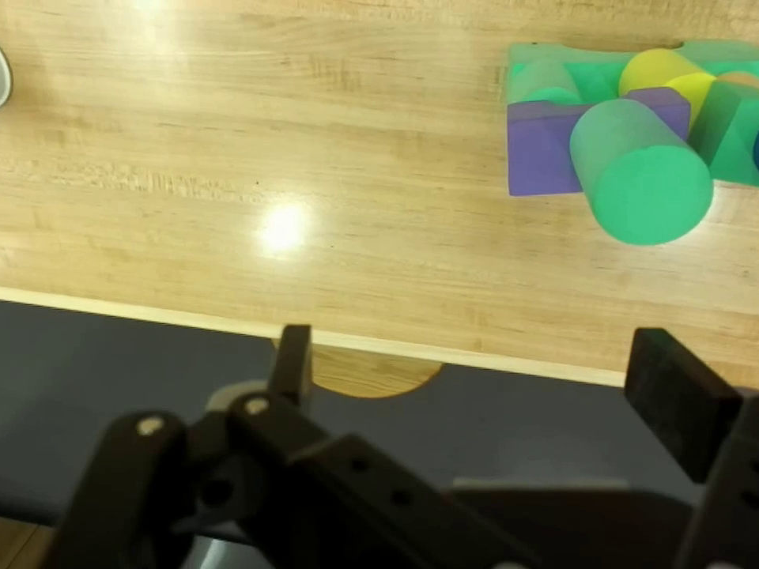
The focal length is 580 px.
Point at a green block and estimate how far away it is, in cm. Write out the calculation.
Pixel: (738, 109)
Opposite edges: (729, 180), (747, 85)
Span in the image = sqrt((747 - 729)^2 + (180 - 85)^2) = 97 px
Physical span ≈ 4.2 cm
Distance from the camera = focal length * physical span / span in the image = 580 * 4.2 / 97 = 25.1 cm
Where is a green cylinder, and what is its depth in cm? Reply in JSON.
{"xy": [643, 175], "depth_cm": 19.2}
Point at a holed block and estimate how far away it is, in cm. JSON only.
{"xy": [541, 121], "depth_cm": 26.2}
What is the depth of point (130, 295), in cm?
61.3
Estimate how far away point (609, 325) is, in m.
0.53
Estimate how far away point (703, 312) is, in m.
0.50
